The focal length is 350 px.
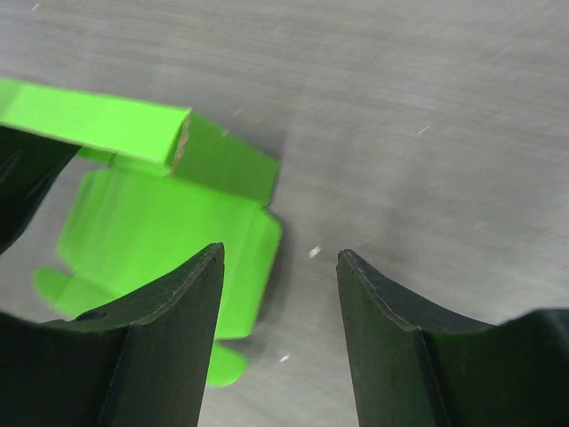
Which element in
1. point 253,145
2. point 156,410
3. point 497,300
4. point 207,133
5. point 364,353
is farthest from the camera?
point 253,145

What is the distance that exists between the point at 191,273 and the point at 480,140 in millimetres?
144

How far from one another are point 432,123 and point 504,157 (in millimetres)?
36

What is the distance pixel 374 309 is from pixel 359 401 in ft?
0.120

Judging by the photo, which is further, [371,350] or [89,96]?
[89,96]

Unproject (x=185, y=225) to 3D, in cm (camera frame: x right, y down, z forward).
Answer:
(-6.3, 0.8, 21.7)

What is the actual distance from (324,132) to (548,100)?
4.09 inches

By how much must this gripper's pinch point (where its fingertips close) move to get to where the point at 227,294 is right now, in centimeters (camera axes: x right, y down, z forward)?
(-3.0, 2.7, 4.4)

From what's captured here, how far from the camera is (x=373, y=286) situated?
0.324ft

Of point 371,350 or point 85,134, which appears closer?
point 371,350

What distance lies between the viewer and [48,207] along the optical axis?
0.880ft

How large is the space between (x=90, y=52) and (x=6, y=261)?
18.2 centimetres

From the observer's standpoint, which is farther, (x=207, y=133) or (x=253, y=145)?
(x=253, y=145)

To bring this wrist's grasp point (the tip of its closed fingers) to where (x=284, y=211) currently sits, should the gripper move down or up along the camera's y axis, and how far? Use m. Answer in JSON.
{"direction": "up", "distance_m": 0.019}

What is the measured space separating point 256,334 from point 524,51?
0.648 ft

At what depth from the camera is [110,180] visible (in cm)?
24.0

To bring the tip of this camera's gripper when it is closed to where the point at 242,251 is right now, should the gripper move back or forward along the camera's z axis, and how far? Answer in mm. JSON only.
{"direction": "forward", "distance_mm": 50}

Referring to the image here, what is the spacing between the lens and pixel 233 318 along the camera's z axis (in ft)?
0.609

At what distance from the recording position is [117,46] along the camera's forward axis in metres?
0.249

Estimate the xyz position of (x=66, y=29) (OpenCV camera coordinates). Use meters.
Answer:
(-0.172, -0.143, 0.269)

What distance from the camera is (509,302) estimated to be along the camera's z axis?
0.514ft

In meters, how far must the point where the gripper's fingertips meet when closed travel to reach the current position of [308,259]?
0.045

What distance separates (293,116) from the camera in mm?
198

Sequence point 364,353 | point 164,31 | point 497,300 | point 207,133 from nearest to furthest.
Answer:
point 364,353 < point 207,133 < point 497,300 < point 164,31

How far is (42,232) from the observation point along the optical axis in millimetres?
270

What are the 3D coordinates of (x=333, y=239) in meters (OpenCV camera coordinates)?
(0.026, 0.014, 0.187)

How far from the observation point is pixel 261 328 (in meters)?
0.200
